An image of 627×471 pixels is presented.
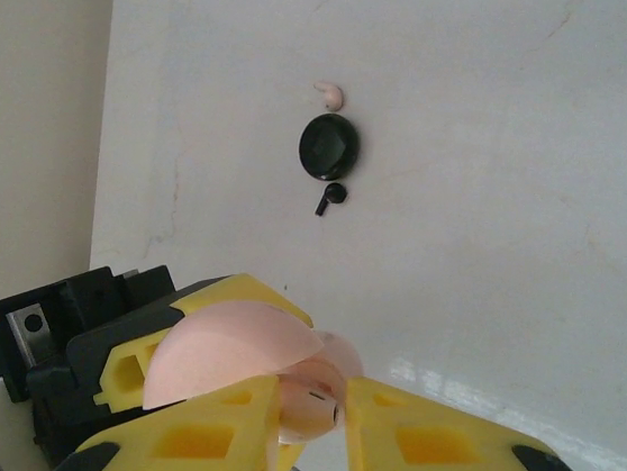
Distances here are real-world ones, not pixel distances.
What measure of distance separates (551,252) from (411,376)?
4.76 inches

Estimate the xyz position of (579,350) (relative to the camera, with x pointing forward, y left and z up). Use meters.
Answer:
(0.236, -0.142, -0.061)

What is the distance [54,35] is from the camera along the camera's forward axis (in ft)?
1.944

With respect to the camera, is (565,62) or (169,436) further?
(565,62)

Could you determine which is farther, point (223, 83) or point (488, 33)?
point (223, 83)

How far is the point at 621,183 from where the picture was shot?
22.3 cm

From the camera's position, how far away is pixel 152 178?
0.511m

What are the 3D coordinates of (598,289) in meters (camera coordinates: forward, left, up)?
(0.230, -0.148, -0.028)

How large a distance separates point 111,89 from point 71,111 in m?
0.099

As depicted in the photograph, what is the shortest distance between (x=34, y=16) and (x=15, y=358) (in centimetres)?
60.1

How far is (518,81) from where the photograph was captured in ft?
0.834

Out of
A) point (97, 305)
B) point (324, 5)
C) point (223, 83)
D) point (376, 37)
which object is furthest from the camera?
point (223, 83)

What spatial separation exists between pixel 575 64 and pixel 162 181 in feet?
1.340

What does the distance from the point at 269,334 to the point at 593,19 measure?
0.245 metres

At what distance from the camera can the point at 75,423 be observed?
0.135m

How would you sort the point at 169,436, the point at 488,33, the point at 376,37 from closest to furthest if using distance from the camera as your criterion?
the point at 169,436 < the point at 488,33 < the point at 376,37

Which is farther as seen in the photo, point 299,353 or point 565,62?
point 565,62

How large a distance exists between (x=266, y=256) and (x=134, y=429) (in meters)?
0.323

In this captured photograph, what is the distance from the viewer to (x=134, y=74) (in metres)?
0.537

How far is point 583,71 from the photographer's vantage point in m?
0.233

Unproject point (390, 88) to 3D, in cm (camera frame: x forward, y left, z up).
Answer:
(30.8, -5.3, 10.2)

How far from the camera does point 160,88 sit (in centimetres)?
49.9

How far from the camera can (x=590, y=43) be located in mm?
232
